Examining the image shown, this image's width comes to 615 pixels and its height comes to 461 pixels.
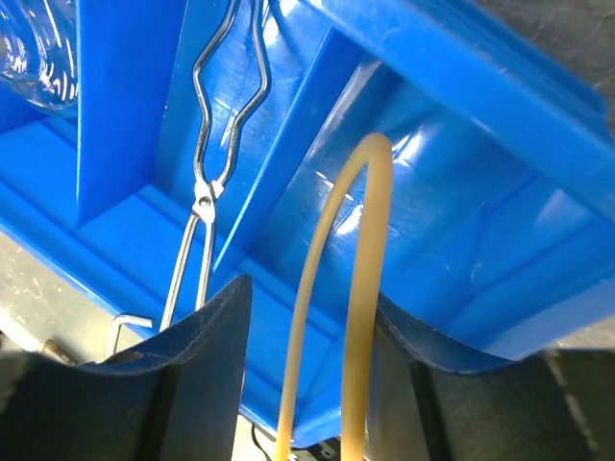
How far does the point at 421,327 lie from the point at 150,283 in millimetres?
168

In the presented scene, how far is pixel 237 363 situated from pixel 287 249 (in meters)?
0.122

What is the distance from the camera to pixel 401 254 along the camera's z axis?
19.6 cm

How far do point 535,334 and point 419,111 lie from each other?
0.097 metres

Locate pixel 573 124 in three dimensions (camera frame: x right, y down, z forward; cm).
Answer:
(4.7, -1.9, 6.5)

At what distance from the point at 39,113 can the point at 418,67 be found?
26.3 cm

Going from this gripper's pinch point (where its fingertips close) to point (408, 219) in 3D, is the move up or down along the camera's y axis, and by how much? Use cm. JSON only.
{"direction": "up", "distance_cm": 2.7}

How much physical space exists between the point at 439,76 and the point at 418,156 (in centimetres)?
9.8

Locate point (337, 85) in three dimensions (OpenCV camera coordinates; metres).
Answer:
(0.012, -0.056, 0.145)

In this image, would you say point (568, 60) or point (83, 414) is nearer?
point (83, 414)

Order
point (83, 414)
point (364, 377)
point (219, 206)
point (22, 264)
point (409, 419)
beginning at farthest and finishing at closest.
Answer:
point (22, 264)
point (219, 206)
point (364, 377)
point (409, 419)
point (83, 414)

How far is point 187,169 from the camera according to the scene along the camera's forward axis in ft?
0.757

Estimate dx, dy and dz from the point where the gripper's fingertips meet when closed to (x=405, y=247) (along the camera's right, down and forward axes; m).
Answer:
(0.053, -0.013, 0.044)

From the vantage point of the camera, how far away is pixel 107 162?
0.195 metres

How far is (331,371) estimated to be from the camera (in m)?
0.205

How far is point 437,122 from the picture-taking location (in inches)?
6.00

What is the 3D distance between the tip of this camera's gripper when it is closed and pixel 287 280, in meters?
0.103

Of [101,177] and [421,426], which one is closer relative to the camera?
[421,426]

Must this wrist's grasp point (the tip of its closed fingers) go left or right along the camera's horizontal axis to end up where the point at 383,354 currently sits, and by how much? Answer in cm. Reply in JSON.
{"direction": "right", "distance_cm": 2.1}

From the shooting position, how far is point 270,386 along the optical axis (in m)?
0.208

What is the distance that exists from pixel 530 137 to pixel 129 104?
0.571 feet

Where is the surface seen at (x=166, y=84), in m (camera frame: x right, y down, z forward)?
(-0.073, -0.077, 0.195)

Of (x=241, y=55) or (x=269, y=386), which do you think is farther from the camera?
(x=269, y=386)

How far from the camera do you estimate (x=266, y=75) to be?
0.546 feet

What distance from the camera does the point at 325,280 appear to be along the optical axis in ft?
0.772

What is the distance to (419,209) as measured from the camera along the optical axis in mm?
179

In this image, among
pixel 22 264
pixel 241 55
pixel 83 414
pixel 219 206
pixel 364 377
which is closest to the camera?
pixel 83 414
